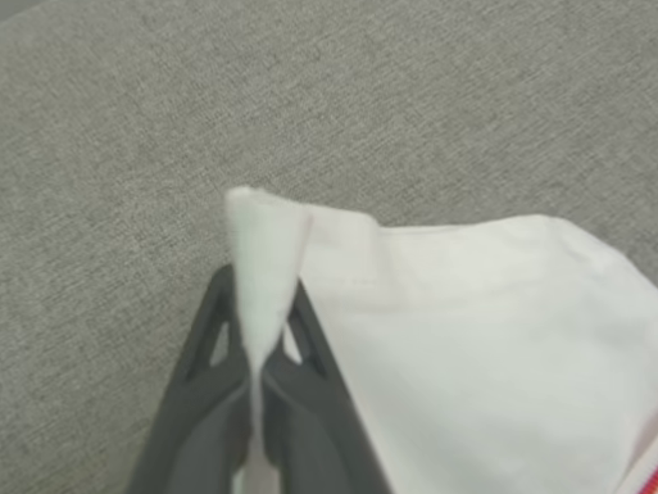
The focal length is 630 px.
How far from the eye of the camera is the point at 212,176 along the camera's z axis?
18.7 cm

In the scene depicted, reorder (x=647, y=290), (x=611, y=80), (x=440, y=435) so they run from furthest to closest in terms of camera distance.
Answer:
(x=611, y=80) → (x=647, y=290) → (x=440, y=435)

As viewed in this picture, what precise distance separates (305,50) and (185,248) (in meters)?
0.079

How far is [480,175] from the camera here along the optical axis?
18.9cm

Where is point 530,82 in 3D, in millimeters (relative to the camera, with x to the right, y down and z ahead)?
(64, -52, 203)

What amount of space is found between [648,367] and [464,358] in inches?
1.88

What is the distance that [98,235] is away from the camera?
0.179m

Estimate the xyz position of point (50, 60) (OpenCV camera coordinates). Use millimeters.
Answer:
(-95, -64, 206)

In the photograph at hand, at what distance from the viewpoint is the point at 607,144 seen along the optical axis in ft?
0.639

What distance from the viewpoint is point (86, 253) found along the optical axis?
17.7 cm

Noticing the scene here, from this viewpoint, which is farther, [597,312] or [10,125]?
[10,125]

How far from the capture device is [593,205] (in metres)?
0.187

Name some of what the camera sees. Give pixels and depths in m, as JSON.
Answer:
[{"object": "white sleeve", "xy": [479, 349], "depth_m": 0.160}]

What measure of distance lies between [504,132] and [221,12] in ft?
0.341

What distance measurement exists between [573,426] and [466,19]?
5.23 inches

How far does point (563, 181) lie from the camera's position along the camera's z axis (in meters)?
0.189

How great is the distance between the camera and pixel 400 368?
0.506ft

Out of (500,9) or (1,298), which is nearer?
(1,298)
